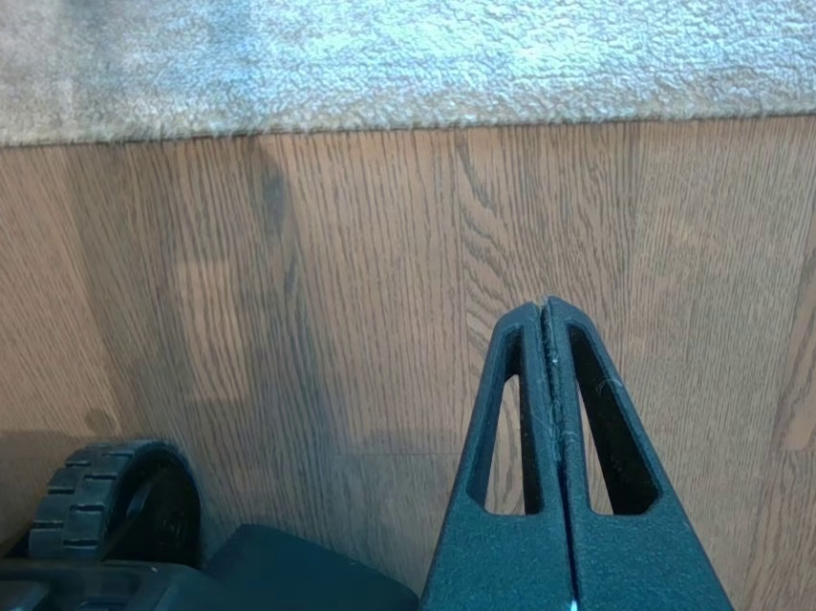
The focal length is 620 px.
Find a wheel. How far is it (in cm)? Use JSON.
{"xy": [118, 512], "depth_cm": 45.1}
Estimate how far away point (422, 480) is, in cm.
54.9
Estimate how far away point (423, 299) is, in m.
0.477
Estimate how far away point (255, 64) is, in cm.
40.6
